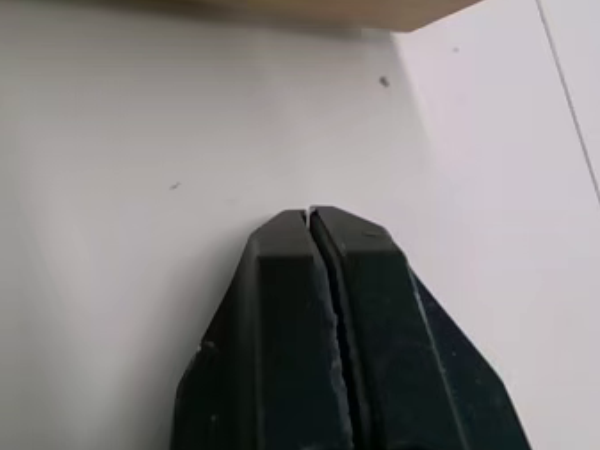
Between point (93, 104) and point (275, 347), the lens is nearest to point (275, 347).
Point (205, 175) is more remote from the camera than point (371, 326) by 2.9 centimetres.
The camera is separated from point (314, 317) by 6.9 centimetres.
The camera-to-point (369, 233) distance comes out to 8.4 centimetres.
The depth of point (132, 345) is 8.3 centimetres.
